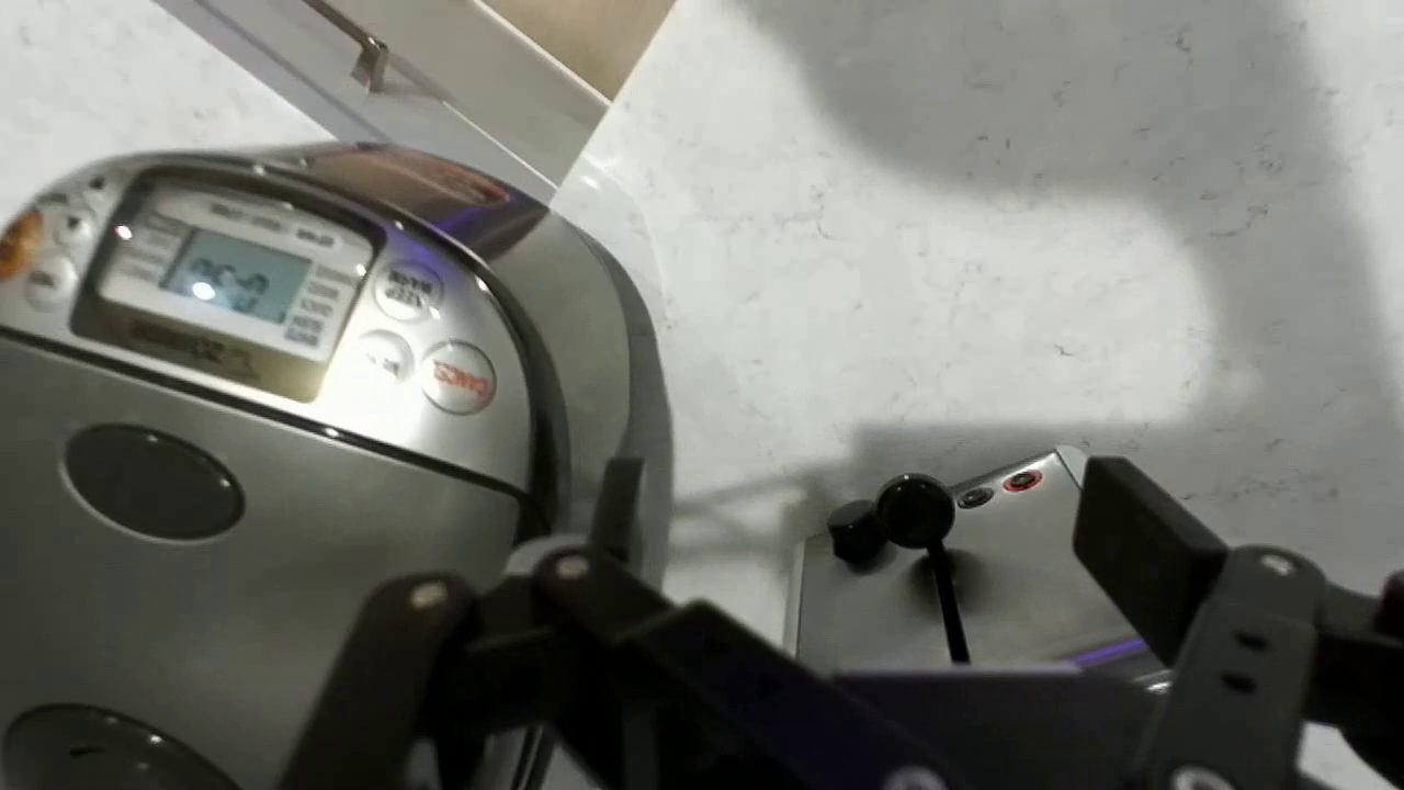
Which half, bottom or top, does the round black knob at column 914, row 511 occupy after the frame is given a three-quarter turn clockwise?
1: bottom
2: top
2
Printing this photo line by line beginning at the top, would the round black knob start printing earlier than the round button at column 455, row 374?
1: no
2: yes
1
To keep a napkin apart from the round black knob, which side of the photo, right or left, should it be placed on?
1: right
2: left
2
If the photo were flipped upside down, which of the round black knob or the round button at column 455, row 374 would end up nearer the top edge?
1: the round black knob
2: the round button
1
